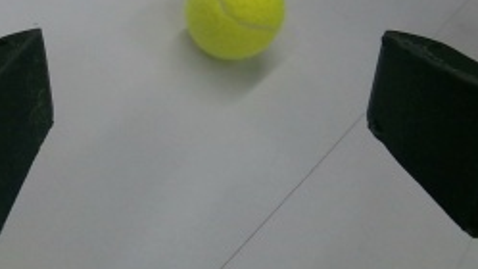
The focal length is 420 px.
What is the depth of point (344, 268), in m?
0.222
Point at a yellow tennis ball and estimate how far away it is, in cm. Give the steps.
Position in the image: (237, 4)
Opposite edges: (187, 8), (283, 8)
Size in pixels = 283 - 187 = 96 px
Real size ≈ 6.1 cm
Depth = focal length * real size / size in pixels = 420 * 6.1 / 96 = 26.7 cm
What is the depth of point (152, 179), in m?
0.233
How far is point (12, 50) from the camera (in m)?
0.089
